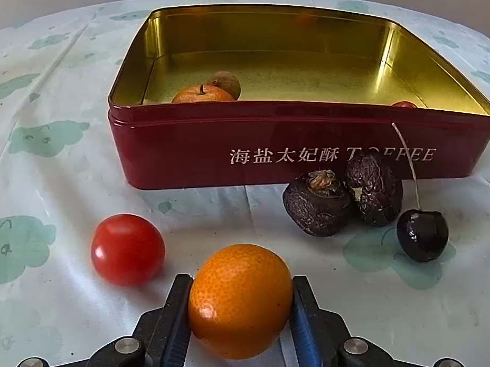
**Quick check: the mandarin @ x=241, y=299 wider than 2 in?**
No

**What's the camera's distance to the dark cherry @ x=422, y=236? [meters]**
0.134 m

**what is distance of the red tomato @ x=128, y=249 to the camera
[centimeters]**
12.0 cm

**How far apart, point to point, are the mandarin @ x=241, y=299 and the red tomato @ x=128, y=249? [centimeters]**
5.1 cm

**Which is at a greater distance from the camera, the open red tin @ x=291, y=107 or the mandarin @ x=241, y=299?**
The open red tin

